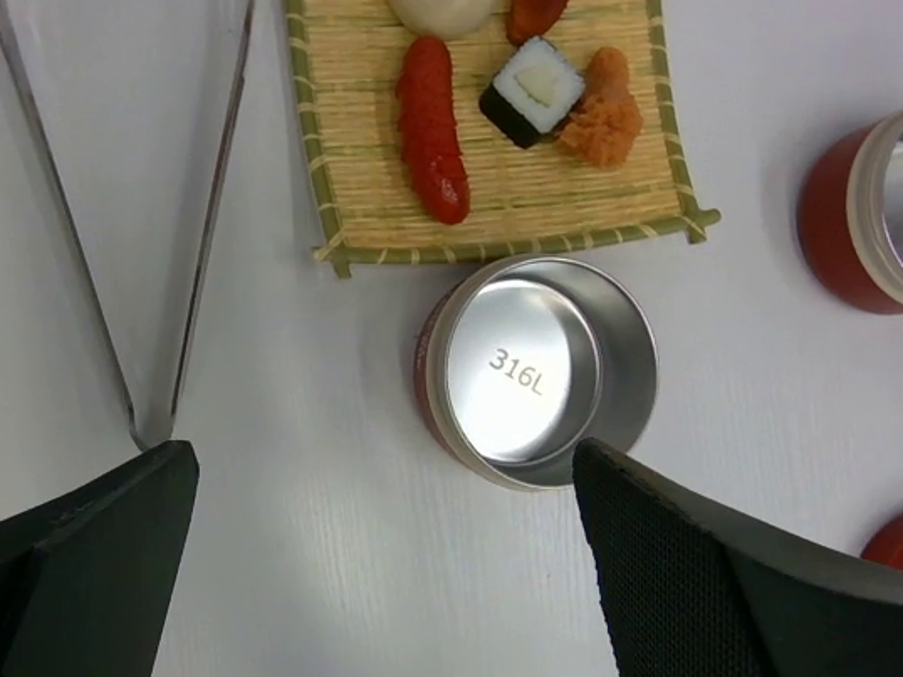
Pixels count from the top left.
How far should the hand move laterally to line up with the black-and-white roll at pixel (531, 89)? 7.7 cm to the right.
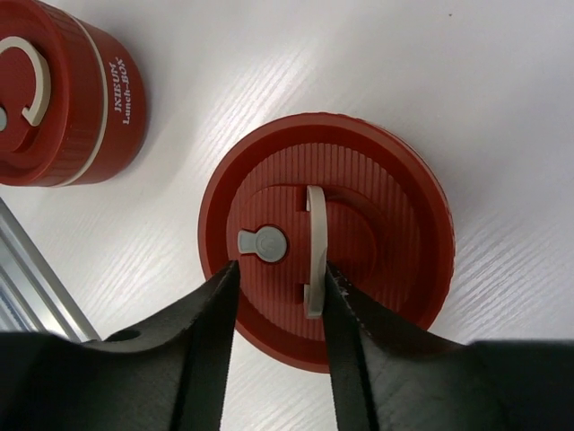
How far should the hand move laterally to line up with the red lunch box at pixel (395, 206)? 4.8 cm to the right.
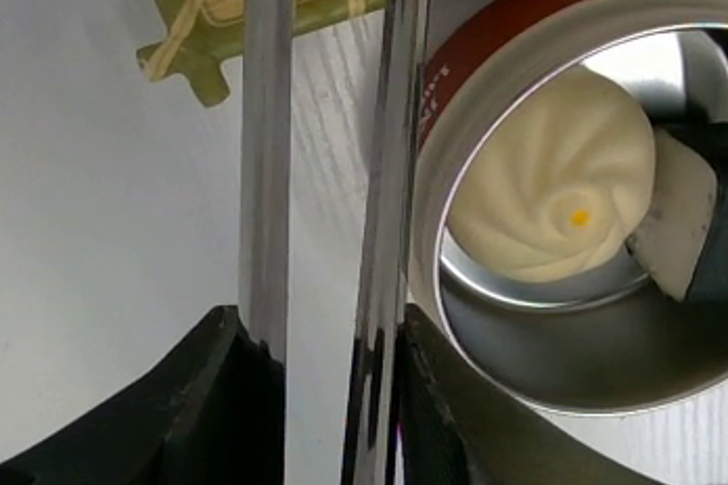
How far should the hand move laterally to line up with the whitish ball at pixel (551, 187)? 5.8 cm to the right.
